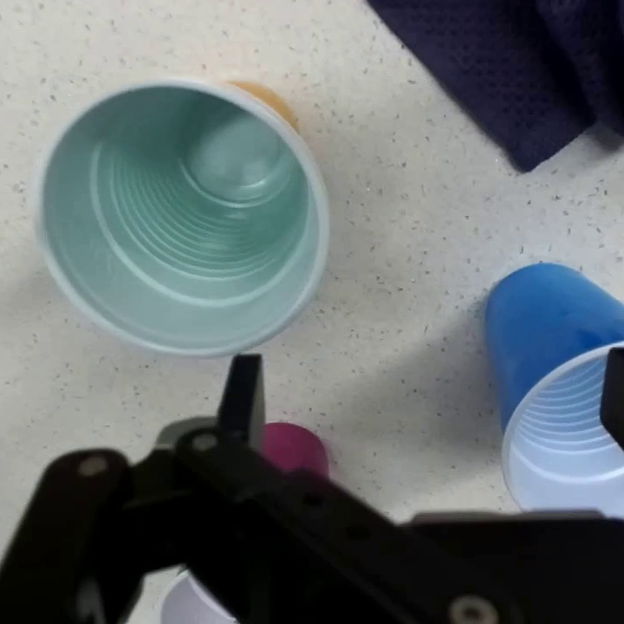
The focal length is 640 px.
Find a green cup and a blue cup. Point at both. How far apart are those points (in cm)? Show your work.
Green cup: at (184, 202), depth ≈ 28.4 cm
Blue cup: at (557, 321), depth ≈ 25.3 cm
Offset in the image plane ≈ 16.4 cm
Depth offset = 28.4 − 25.3 = 3.1 cm
Distance = √(offset in the image plane² + depth offset²) = √(16.4² + 3.1²) = 16.7 cm
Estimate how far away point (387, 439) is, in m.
0.38
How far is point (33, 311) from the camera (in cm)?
35.3
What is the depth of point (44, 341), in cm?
36.1
